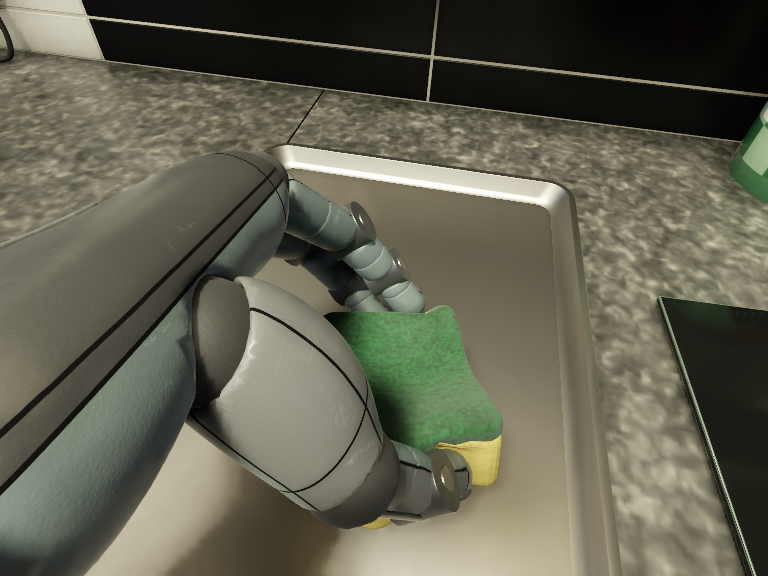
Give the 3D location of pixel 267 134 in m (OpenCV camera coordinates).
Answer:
(-0.117, -0.154, 0.460)

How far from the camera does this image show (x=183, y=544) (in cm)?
20.9

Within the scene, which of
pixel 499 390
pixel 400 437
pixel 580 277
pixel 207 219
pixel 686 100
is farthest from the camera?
pixel 686 100

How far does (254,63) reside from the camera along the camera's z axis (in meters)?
0.524

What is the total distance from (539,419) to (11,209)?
423 mm

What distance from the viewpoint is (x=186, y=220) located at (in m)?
0.091

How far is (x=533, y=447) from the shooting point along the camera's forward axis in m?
0.246

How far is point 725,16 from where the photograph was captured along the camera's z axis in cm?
40.4

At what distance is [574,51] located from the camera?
1.471 feet

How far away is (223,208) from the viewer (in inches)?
4.00

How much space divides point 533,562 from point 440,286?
0.566 feet

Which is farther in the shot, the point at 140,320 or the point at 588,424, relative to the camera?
the point at 588,424

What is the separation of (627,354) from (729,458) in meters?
0.074

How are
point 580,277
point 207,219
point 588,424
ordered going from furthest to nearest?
point 580,277
point 588,424
point 207,219

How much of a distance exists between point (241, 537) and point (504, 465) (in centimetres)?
13.3

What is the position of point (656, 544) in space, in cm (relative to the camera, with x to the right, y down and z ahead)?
(12.9, 12.1, 21.7)

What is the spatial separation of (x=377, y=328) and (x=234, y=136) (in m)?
0.331

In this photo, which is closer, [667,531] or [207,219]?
[207,219]

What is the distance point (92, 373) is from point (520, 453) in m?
0.226

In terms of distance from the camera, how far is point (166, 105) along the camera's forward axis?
494 mm

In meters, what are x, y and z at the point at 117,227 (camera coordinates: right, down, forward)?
(-0.047, -0.011, 0.080)

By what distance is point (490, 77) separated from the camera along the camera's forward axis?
1.581 feet

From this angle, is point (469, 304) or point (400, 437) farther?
point (469, 304)
